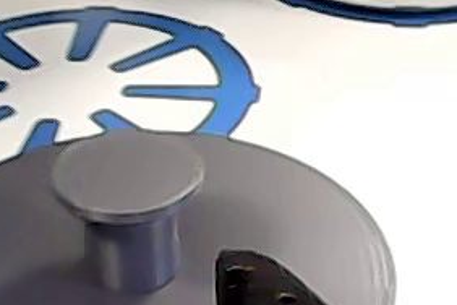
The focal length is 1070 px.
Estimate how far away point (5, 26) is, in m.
0.32
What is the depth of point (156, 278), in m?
0.19
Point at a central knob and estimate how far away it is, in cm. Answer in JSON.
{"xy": [130, 206], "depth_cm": 17.9}
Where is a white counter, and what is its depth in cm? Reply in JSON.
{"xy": [410, 111], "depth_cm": 25.3}
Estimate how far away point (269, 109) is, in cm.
25.9
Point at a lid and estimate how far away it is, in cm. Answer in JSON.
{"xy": [136, 296], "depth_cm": 19.0}
